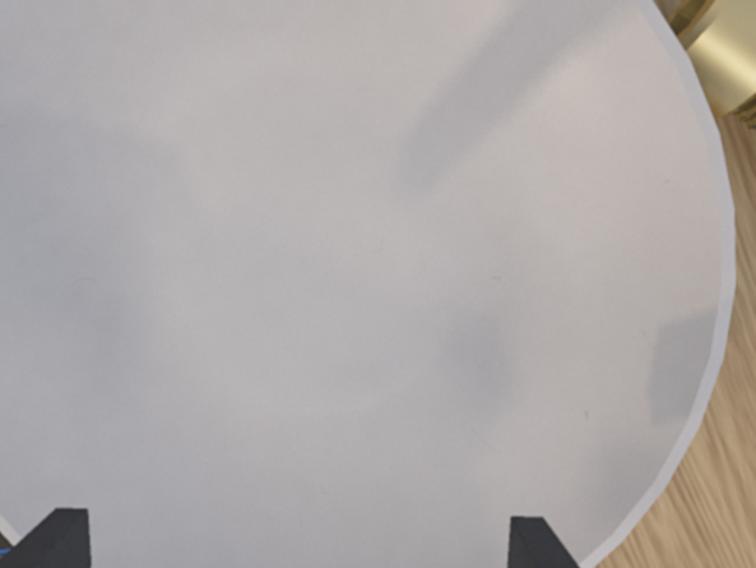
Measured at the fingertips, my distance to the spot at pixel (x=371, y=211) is 9 cm.
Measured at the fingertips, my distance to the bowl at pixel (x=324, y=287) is 7 cm.
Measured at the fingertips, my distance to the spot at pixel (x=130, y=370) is 7 cm.
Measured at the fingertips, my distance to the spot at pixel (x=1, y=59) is 13 cm.
